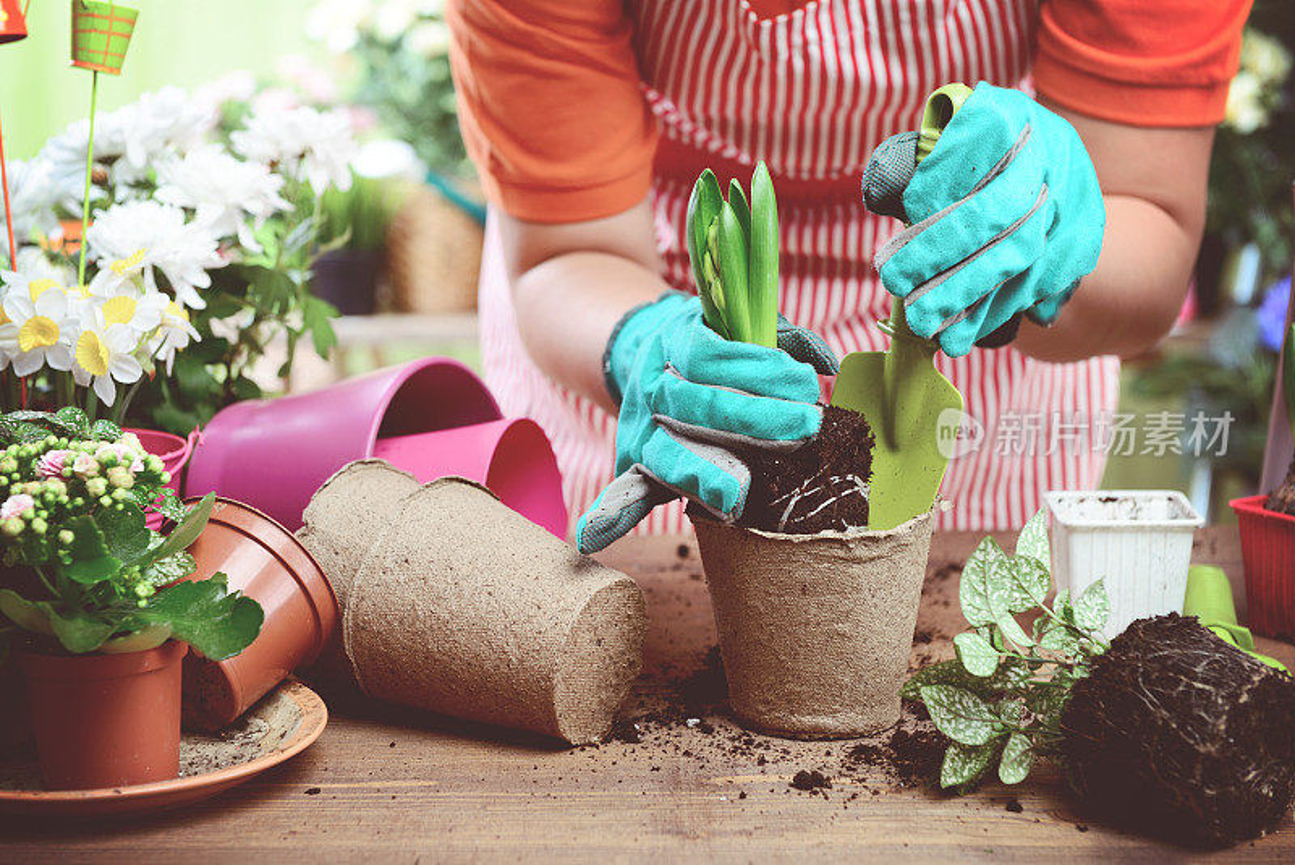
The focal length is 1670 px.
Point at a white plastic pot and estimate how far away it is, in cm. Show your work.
Pixel: (1124, 548)
Endpoints: (1048, 509), (1185, 574)
Size in the image = sqrt((1185 - 1048)^2 + (574 - 509)^2) = 152 px
True size ≈ 7.6 cm
Depth = focal length * true size / size in the image = 1670 * 7.6 / 152 = 83.5 cm
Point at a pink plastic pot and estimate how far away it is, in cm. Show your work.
Pixel: (327, 433)
Endpoints: (185, 481), (479, 381)
Size in the image = sqrt((479 - 185)^2 + (481 - 381)^2) = 311 px
True size ≈ 16.8 cm
Depth = focal length * true size / size in the image = 1670 * 16.8 / 311 = 90.2 cm
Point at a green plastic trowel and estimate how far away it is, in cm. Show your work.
Pixel: (907, 389)
Endpoints: (894, 525), (936, 91)
Size in the image = sqrt((936 - 894)^2 + (525 - 91)^2) = 436 px
True size ≈ 20.9 cm
Depth = focal length * true size / size in the image = 1670 * 20.9 / 436 = 80.1 cm
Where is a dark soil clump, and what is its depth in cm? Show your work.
Pixel: (815, 480)
Endpoints: (747, 527), (871, 436)
Size in the image = sqrt((871 - 747)^2 + (527 - 436)^2) = 154 px
True size ≈ 7.1 cm
Depth = focal length * true size / size in the image = 1670 * 7.1 / 154 = 77.0 cm
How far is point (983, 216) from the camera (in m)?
0.755
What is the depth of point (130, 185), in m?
0.967
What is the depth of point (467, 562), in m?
0.785
